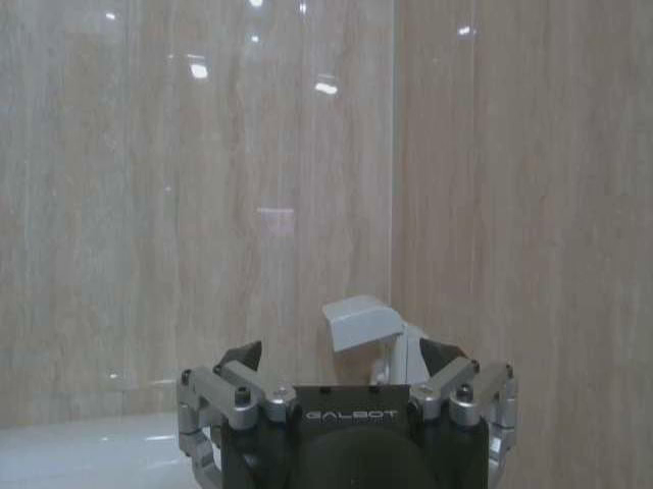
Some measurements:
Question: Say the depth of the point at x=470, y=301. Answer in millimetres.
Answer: 356 millimetres

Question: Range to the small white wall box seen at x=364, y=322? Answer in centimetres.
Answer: 46.3 centimetres

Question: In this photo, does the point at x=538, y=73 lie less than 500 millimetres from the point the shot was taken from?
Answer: Yep

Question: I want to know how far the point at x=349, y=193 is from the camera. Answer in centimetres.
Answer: 53.9 centimetres

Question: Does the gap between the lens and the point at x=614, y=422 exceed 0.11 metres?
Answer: Yep

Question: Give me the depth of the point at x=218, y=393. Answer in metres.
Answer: 0.119 metres

